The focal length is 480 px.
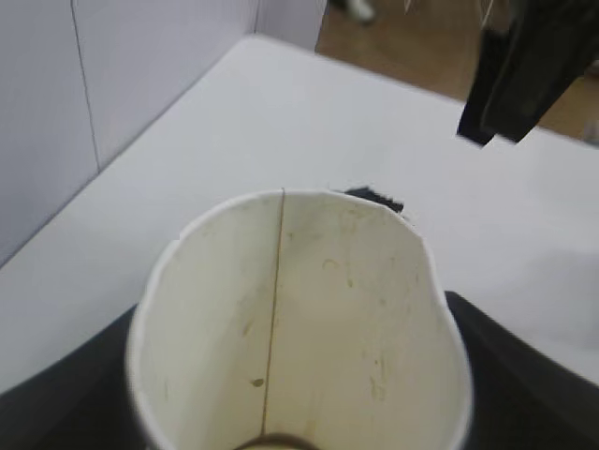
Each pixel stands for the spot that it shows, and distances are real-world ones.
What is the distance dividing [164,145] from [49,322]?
28.6 centimetres

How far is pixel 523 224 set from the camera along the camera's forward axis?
659 mm

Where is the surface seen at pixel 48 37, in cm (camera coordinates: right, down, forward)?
(-23.0, -15.6, 43.6)

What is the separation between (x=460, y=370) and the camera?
0.103 meters

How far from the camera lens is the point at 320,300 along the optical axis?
0.155 metres

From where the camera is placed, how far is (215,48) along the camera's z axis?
0.801 meters

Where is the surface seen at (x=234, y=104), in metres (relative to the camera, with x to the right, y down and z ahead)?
(-0.111, -0.169, 0.755)

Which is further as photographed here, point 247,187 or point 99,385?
point 247,187

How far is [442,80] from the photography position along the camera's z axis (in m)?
2.490

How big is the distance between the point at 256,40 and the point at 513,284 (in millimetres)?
648

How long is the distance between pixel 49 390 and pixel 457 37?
3.137 metres

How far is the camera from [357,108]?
0.812 m

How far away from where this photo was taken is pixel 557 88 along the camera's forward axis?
244 millimetres

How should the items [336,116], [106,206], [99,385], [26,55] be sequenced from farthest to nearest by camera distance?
1. [336,116]
2. [106,206]
3. [26,55]
4. [99,385]

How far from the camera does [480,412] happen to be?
95 millimetres

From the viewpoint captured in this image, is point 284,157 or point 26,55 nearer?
point 26,55

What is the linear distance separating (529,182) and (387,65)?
1929 millimetres

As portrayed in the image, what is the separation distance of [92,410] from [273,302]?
8.1 cm

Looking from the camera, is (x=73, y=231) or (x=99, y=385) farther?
(x=73, y=231)

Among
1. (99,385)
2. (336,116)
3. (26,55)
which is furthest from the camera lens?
(336,116)

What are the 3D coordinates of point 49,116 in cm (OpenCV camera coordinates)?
(-24.7, -9.2, 46.9)

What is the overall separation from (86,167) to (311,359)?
475 mm

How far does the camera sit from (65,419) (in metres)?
0.069
